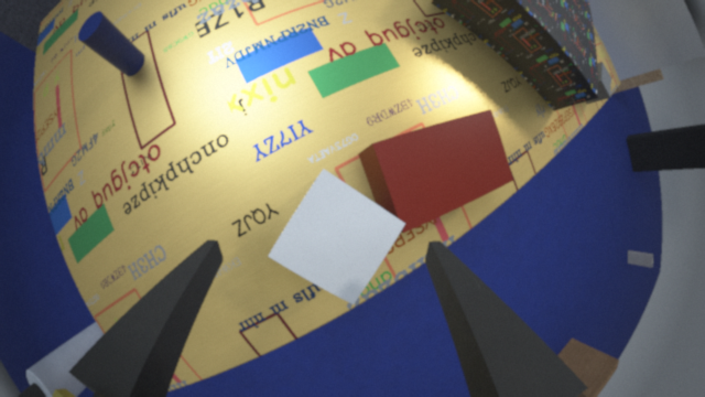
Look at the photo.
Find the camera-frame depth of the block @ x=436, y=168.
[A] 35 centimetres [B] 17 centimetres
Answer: [B]
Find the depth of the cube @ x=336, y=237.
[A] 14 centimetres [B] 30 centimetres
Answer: [A]
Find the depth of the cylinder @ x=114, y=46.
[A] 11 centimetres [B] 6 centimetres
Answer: [A]
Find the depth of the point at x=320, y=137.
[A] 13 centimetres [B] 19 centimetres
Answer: [B]
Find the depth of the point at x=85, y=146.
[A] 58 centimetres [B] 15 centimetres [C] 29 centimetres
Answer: [B]
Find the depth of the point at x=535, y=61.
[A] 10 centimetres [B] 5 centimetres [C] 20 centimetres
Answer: [C]
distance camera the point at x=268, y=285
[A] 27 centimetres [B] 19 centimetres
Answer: [B]
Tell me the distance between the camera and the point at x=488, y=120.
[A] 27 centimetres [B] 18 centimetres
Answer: [B]
